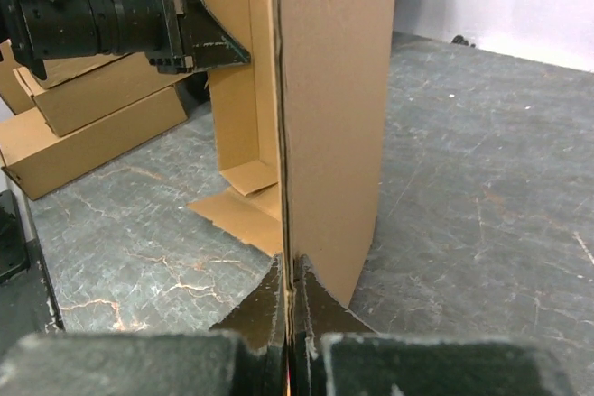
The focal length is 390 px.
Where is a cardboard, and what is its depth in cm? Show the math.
Pixel: (46, 160)
Opposite edges: (3, 167), (176, 93)
Size in pixels = √((176 - 3)² + (167 - 93)²) = 188 px
Physical size ≈ 25.8 cm
Distance from the camera = focal length × physical size / size in pixels = 390 × 25.8 / 188 = 53.5 cm
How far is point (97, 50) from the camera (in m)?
0.330
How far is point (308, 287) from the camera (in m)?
0.106
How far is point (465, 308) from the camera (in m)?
0.311
